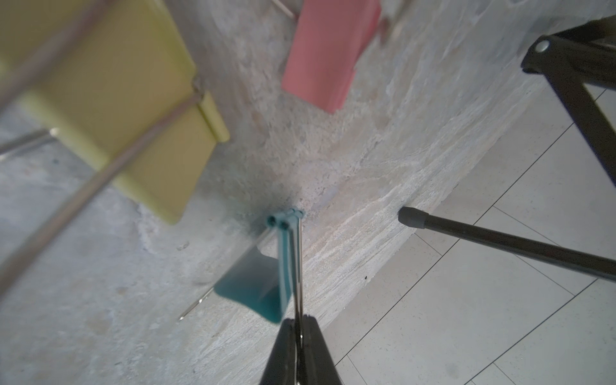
closest to cam between point column 275, row 202 and point column 269, row 70?
Point column 269, row 70.
Is the pink clip seen at column 326, row 56 nearer than 1.5 in to the camera or not? Yes or no? If it isn't there, say "N/A".
No.
